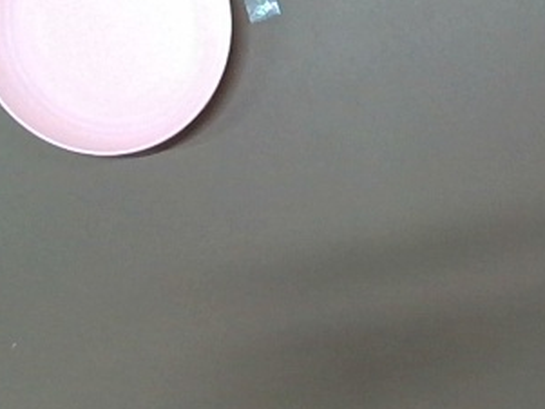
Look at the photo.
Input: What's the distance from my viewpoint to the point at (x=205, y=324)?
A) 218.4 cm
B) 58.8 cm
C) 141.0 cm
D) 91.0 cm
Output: B
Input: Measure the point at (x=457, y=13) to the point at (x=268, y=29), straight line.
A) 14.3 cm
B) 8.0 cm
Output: A
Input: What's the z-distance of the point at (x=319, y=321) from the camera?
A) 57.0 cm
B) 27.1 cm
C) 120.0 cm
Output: A
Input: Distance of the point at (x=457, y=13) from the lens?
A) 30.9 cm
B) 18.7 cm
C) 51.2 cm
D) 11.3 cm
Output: C
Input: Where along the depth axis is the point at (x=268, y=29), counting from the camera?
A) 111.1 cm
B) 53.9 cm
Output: B
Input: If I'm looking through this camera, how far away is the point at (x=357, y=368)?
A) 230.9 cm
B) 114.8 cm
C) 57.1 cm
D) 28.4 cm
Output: C
